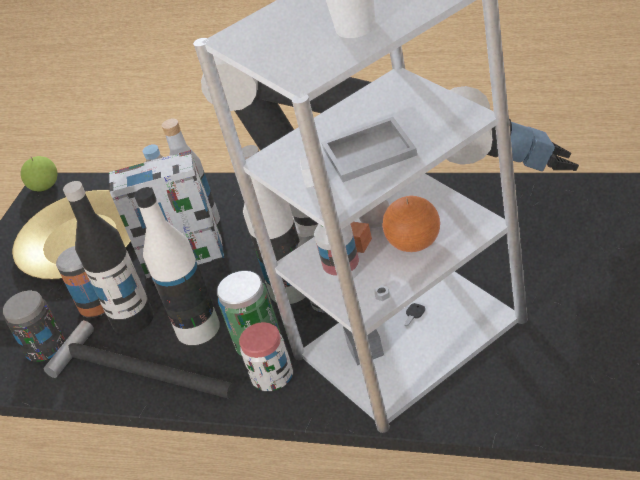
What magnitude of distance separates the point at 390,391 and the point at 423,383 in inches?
2.02

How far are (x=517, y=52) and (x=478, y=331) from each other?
249.0cm

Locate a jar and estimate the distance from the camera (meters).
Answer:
[33,325], 1.692 meters

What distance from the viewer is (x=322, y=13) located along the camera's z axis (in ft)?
4.11

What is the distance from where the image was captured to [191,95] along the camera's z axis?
4.11m

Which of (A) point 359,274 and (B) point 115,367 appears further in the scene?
(B) point 115,367

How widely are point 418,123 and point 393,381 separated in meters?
0.41

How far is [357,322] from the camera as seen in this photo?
133.9 centimetres

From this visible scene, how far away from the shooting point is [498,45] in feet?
4.16

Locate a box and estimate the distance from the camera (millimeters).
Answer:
(174, 202), 1763 millimeters

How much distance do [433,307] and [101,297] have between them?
555 mm

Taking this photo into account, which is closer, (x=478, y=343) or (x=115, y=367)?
(x=478, y=343)

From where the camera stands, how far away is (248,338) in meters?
1.56

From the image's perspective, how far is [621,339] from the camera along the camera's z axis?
60.34 inches

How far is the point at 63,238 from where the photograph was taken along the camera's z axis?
6.545 feet

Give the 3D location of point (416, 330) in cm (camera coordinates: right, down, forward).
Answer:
(15.4, 14.4, 161.6)

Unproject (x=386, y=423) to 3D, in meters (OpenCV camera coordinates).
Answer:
(0.097, 0.268, 1.482)

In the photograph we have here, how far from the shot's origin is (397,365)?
5.149 ft

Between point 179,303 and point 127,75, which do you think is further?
point 127,75
